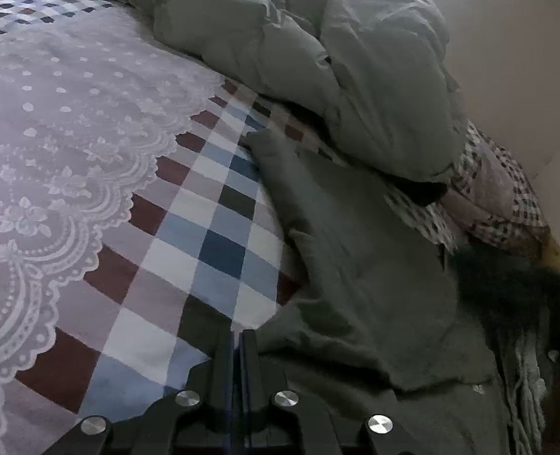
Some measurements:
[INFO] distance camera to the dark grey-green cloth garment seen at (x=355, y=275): 22.4 cm
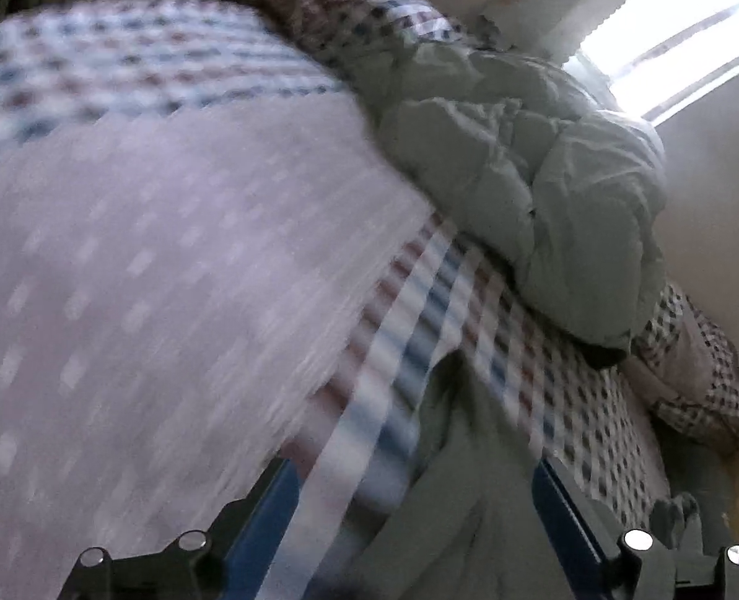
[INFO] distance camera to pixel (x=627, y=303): 43.0 cm
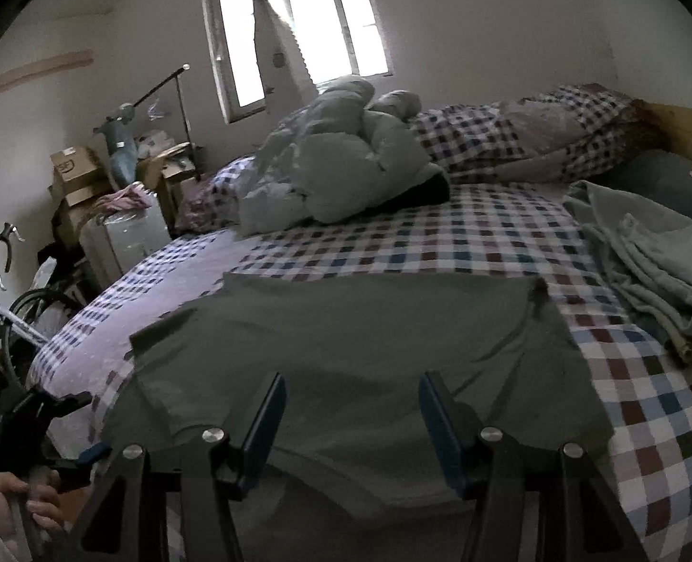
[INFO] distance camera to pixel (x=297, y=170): 65.3 cm
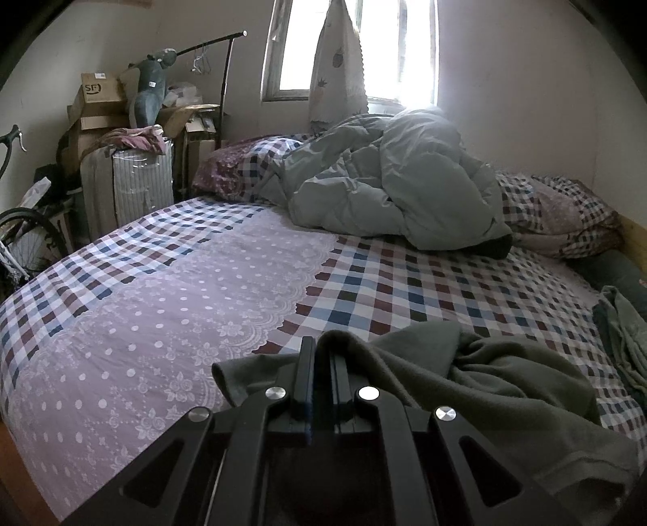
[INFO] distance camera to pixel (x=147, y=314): 23.0 cm
